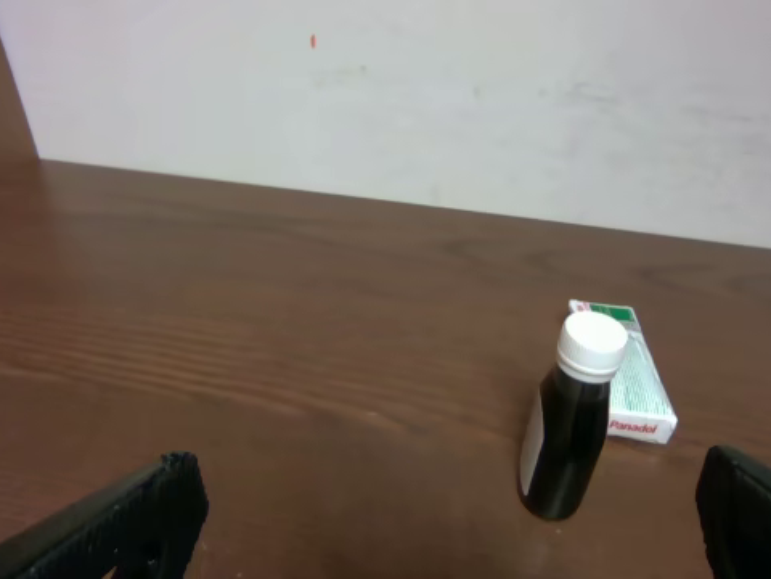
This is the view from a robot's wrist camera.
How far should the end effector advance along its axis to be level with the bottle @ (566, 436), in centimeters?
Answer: 12.1 cm
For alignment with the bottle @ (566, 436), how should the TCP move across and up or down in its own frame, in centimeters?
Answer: 6.1 cm right, 9.9 cm down
